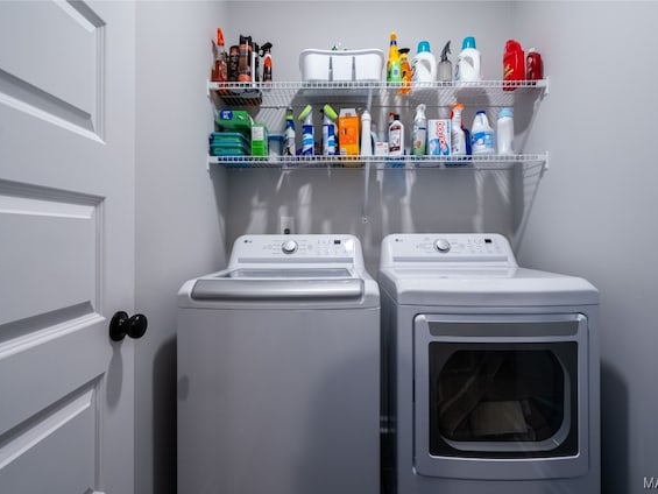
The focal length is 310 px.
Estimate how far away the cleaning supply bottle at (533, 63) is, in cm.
152.9
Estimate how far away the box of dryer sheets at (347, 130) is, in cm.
155.0
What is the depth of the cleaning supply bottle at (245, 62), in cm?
153.0
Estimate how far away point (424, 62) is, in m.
1.568
